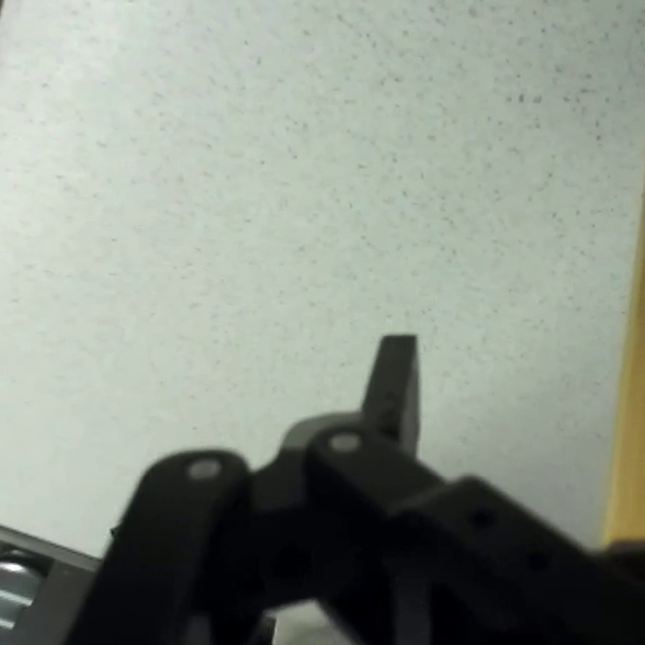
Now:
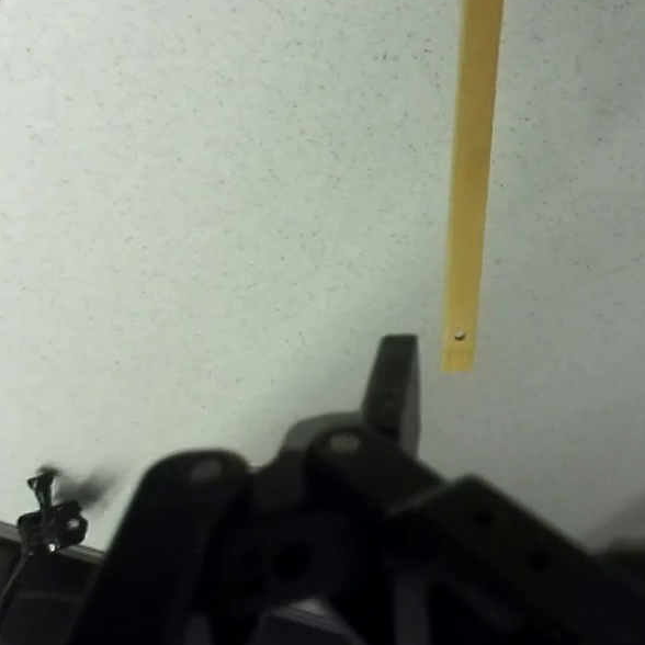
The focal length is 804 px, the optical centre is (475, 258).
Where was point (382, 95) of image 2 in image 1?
[516, 149]
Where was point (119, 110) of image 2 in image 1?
[165, 160]
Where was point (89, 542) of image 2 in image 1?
hidden
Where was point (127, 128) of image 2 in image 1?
[178, 183]
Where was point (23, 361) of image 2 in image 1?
[91, 420]
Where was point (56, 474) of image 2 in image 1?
hidden
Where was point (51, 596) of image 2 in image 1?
hidden
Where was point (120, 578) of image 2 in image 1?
on the gripper
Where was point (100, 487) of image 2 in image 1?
hidden
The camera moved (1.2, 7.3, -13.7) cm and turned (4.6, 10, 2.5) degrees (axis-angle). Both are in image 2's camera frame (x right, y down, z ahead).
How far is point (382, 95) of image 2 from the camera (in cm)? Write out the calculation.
Match in image 1: (516, 149)
Lens distortion: small
Without the rotation = (516, 149) rotated by (-4.6, -10, -2.5) degrees = (372, 215)
Shift in y = 215 - 95 = 120 px
Pixels from centre = 215 - 258 = -43 px
Depth = (focal length * move down - pixels from centre * move ahead) / shift = (804 * 7.3 - (-43) * (-13.7)) / 120 = (5869.2 - 589.1) / 120 = 5280.1 / 120 = 44.0 cm
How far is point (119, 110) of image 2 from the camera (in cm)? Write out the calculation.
Match in image 1: (165, 160)
Lens distortion: small
Without the rotation = (165, 160) rotated by (-4.6, -10, -2.5) degrees = (-10, 237)
Shift in x = -10 - 119 = -129 px
Pixels from centre = -10 - 475 = -485 px
Depth = (focal length * move right - pixels from centre * move ahead) / shift = (804 * 1.2 - (-485) * (-13.7)) / (-129) = (964.8 - 6644.5) / (-129) = -5679.7 / (-129) = 44.0 cm
